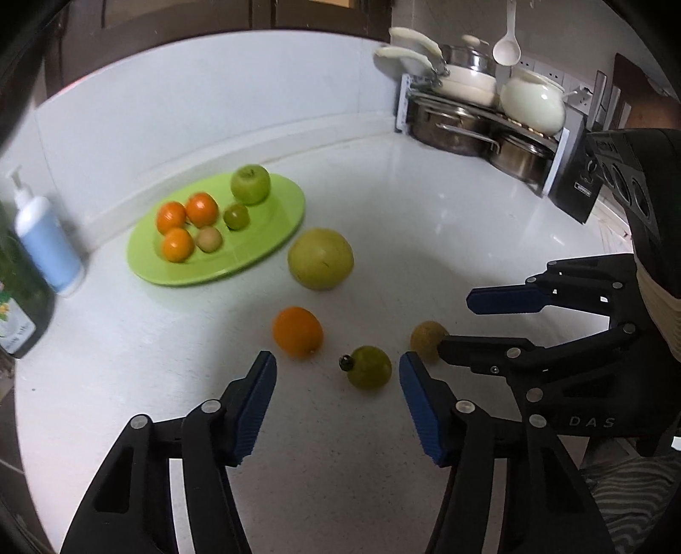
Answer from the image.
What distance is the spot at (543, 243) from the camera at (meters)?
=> 0.292m
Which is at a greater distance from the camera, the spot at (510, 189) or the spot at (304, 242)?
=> The spot at (510, 189)
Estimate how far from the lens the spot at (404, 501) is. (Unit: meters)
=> 0.113m
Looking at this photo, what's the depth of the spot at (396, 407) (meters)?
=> 0.155m
